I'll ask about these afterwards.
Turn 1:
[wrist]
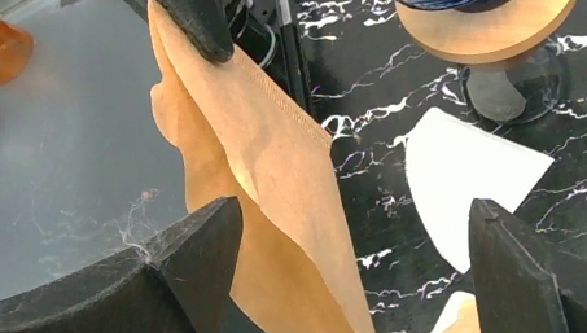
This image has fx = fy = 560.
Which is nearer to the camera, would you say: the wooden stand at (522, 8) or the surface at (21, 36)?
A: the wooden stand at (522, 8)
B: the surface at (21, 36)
A
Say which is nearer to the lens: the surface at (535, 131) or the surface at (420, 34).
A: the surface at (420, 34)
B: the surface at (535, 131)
A
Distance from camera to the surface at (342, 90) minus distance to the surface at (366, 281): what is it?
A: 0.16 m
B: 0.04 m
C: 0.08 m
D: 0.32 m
C
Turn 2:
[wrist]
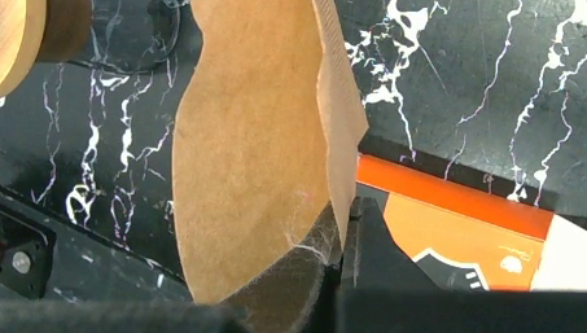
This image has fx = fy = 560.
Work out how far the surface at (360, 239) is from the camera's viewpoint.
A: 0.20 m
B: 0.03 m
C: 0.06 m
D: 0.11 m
D
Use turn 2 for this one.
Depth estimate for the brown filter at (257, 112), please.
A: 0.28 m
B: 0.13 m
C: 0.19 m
B
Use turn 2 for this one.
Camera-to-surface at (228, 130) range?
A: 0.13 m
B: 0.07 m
A
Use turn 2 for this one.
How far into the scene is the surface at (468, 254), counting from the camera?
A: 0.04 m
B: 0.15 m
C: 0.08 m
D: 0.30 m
D
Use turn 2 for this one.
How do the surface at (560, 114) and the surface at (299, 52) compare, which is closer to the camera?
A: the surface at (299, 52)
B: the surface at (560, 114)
A
